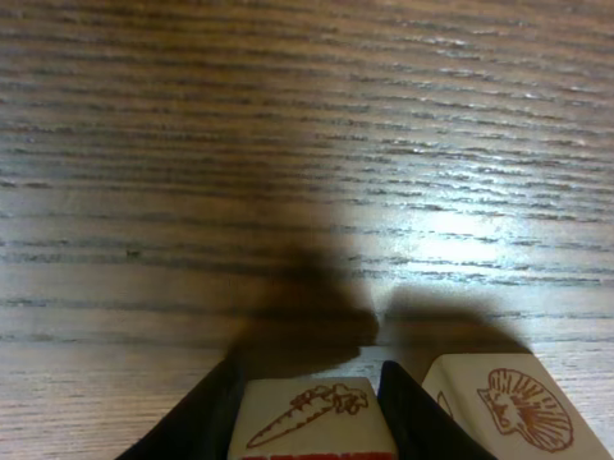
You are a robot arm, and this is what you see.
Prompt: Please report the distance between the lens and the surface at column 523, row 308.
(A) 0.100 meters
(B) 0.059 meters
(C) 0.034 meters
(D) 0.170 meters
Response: A

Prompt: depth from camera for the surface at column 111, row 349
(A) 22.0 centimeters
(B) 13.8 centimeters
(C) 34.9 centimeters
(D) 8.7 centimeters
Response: D

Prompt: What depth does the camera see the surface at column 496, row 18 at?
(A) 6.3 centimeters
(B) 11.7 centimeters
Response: A

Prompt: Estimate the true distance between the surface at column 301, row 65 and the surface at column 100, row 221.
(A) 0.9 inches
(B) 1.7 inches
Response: B

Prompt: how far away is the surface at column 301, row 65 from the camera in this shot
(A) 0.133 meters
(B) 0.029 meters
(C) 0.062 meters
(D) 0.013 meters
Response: C

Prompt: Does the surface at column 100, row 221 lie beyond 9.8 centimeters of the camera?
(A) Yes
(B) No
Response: B

